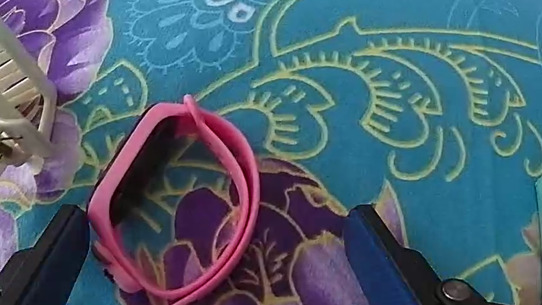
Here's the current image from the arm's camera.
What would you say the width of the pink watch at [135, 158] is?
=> 4.7 cm.
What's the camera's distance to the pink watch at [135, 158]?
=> 11.7 cm.
